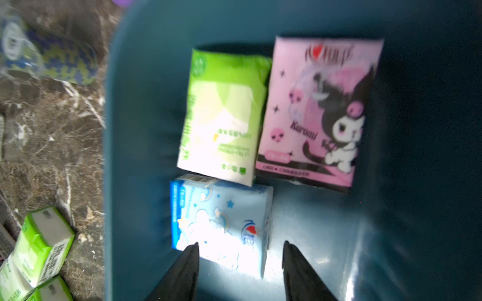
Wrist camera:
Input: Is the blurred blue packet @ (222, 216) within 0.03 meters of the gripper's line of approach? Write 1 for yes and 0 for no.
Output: 1
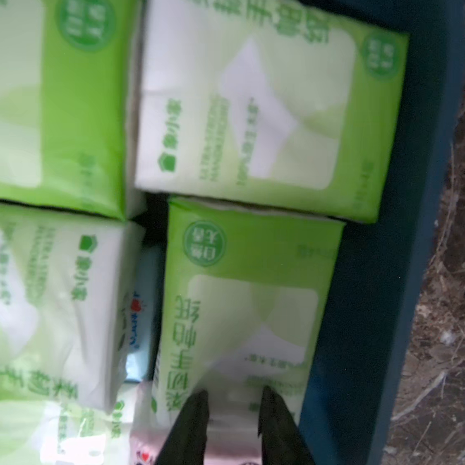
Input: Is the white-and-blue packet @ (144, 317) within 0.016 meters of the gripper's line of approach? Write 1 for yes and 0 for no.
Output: 0
